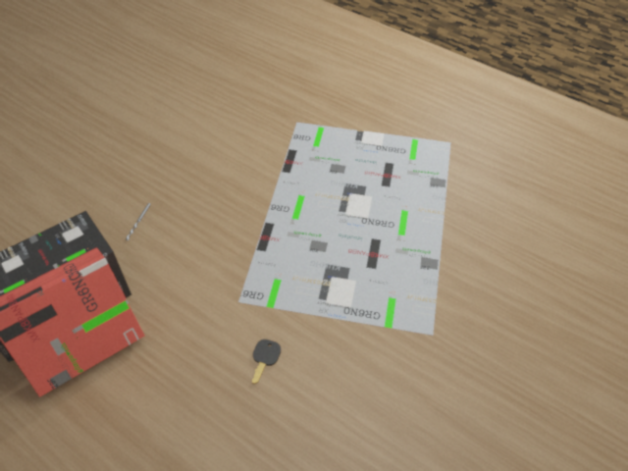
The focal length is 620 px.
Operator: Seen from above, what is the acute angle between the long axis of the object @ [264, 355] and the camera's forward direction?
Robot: About 20°.
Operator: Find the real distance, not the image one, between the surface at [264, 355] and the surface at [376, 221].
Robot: About 21.9 cm.
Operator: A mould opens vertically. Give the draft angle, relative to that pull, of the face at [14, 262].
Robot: About 90°.
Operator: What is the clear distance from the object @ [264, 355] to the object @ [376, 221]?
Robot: About 4.0 cm.
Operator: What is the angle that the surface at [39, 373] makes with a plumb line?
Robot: About 24°.
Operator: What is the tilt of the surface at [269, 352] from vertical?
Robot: About 90°.
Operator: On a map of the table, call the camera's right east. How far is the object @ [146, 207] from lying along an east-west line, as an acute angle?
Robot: About 73°.
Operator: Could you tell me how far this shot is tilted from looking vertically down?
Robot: About 39°.
